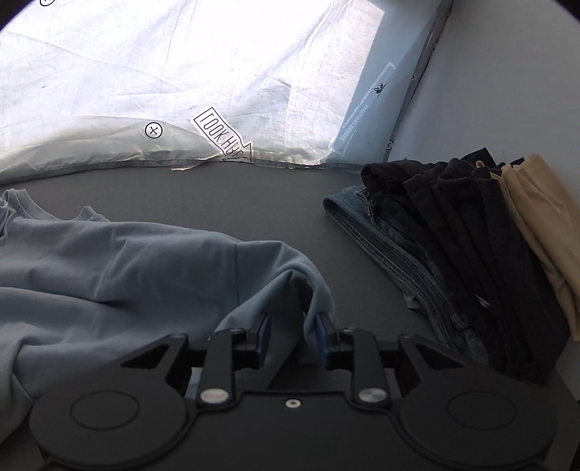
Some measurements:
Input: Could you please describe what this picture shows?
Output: A black two-part gripper is over a dark grey surface with a spread-out grey-blue garment, a pile of folded clothes to the right and translucent plastic sheeting at the back.
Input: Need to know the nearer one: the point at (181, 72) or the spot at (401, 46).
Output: The point at (181, 72).
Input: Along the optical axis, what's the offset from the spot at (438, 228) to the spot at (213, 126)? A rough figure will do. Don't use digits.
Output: Thirteen centimetres.
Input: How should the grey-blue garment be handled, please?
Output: Grip it gently by an edge and smooth out the wrinkles before folding it.
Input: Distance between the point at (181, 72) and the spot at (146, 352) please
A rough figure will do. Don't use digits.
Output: Thirty-nine centimetres.
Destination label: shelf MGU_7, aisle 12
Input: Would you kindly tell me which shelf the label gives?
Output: MGU_7
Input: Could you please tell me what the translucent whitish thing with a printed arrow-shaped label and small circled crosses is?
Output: Plastic sheeting
